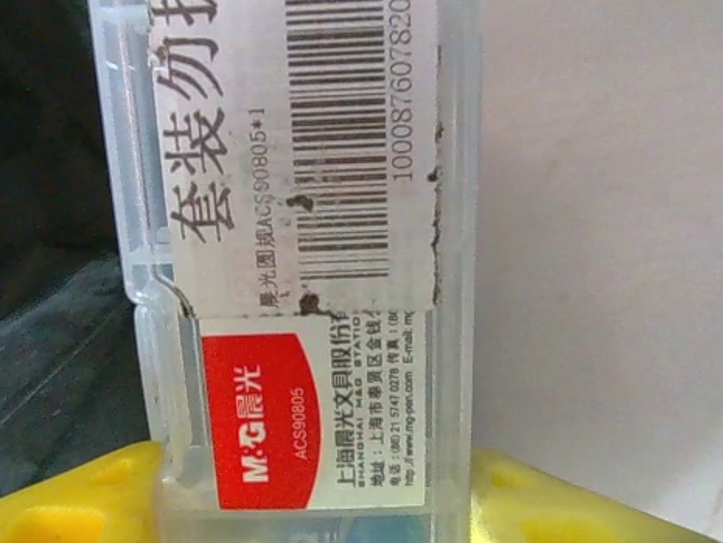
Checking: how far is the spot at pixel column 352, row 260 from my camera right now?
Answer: 71 mm
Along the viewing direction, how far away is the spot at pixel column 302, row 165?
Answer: 69 mm
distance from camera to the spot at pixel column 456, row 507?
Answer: 78 mm
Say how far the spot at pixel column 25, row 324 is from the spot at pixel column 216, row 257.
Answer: 139 mm
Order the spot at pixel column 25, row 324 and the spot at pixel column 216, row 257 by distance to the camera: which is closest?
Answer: The spot at pixel column 216, row 257
